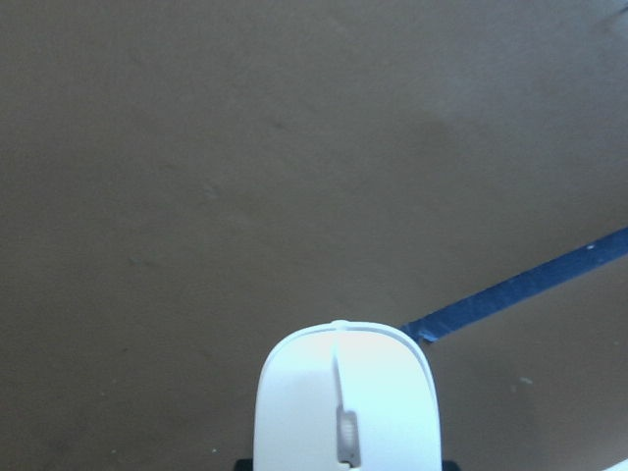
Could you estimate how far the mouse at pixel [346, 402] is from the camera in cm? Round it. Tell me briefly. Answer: The camera is 15cm from the mouse at pixel [346, 402].
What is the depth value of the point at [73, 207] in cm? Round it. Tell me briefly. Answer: The depth is 16cm.
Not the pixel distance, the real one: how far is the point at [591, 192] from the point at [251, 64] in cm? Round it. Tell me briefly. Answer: ~14cm
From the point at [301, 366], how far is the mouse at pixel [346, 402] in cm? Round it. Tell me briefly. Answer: It's about 2cm.
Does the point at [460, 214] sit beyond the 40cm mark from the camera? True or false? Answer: false
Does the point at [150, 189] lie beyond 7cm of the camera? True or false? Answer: true
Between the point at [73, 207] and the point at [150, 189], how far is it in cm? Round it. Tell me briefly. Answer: Around 3cm.
